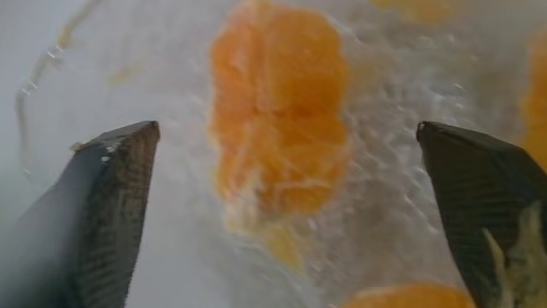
the orange segments real width (millimeters) = 38
the orange segments measured length (millimeters) = 72
distance from camera to the orange segments (millimeters) = 110
